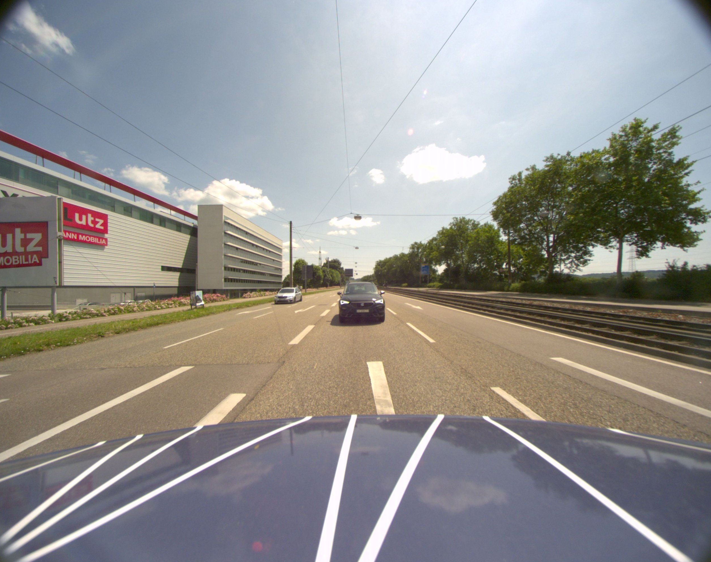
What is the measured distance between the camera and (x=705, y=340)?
673 centimetres

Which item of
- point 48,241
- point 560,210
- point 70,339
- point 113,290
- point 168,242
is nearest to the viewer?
point 70,339

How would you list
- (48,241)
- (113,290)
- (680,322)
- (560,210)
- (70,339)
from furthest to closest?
1. (113,290)
2. (560,210)
3. (48,241)
4. (680,322)
5. (70,339)

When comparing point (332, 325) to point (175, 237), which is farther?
point (175, 237)

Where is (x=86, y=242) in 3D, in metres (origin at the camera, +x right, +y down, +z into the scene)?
(-55.49, -7.94, 52.99)

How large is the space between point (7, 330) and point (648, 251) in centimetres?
4666

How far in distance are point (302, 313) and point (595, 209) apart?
32468mm

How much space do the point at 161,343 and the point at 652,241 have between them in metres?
37.8

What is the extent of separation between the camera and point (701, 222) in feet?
72.3

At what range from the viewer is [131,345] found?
25.4 feet

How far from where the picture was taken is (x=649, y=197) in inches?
869

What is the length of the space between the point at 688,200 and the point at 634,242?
536 centimetres

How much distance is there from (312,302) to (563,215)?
107 feet

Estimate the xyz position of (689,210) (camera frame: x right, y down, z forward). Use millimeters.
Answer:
(28412, -5981, 22107)

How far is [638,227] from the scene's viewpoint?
23.3 meters

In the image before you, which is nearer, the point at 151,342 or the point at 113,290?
the point at 151,342

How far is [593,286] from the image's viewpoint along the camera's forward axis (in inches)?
1091

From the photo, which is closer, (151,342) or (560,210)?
(151,342)

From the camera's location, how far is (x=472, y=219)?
193 feet

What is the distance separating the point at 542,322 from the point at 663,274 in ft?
77.7

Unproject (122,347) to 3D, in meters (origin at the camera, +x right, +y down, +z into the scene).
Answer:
(-6.92, 1.99, 7.53)

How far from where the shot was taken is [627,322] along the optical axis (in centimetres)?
944

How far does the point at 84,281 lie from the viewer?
5276 centimetres
